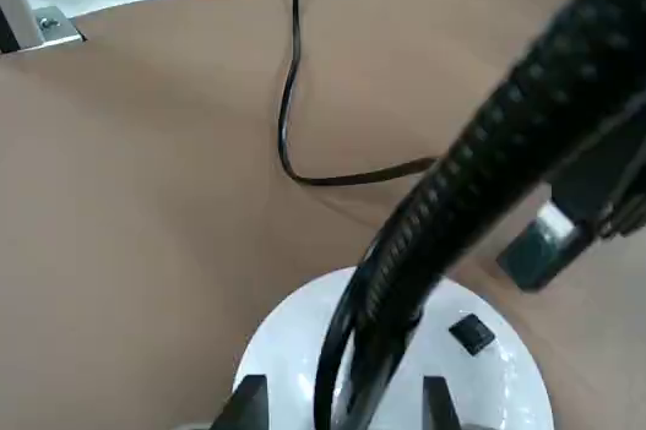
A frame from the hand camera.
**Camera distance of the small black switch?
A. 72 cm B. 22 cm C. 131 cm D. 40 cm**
B

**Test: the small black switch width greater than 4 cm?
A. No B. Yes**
A

